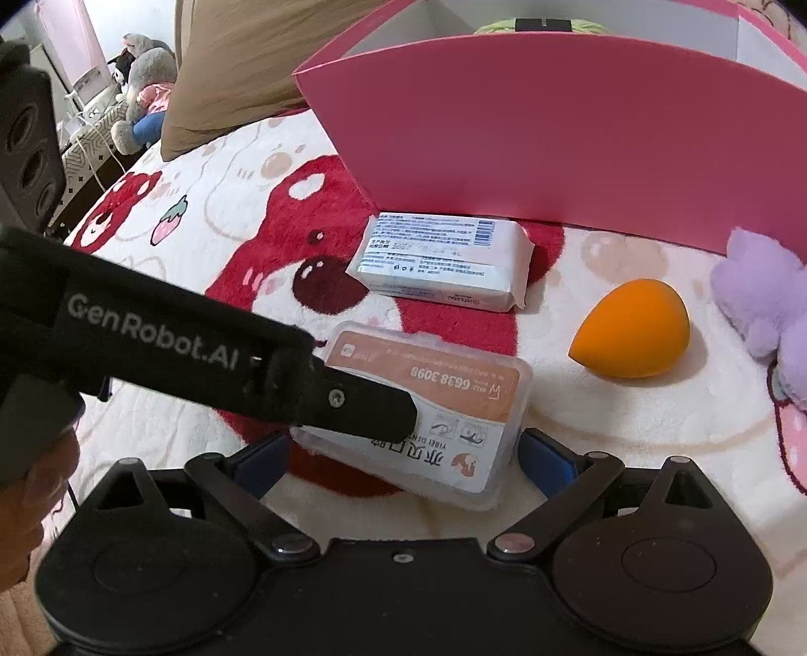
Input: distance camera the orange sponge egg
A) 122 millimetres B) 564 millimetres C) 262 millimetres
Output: A
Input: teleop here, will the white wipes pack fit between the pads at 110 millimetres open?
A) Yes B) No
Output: A
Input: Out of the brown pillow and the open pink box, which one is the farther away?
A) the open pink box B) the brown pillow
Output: B
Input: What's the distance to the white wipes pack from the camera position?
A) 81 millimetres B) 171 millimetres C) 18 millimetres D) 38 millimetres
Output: B
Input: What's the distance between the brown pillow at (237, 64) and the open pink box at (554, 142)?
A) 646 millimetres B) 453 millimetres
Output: B
